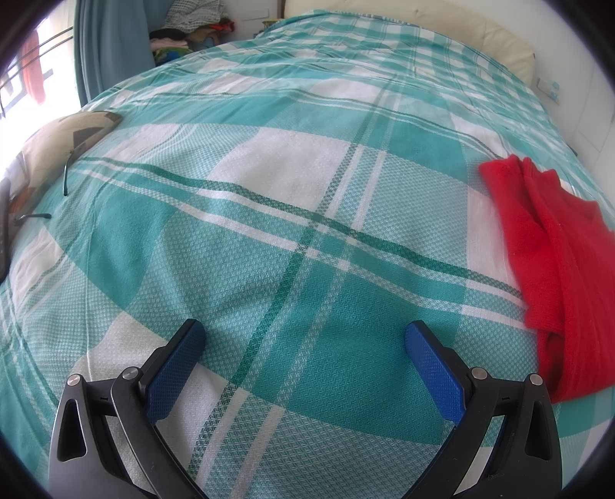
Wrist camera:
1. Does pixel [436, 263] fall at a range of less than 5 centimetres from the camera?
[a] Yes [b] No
b
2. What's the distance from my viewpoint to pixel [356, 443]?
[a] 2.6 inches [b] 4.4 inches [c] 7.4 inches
a
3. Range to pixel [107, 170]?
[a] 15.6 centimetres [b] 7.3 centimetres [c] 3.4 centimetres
a
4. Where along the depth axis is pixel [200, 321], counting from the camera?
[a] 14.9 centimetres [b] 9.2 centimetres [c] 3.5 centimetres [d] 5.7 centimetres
b
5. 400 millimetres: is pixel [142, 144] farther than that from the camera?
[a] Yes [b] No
b
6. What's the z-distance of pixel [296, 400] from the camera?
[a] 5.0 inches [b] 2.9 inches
b
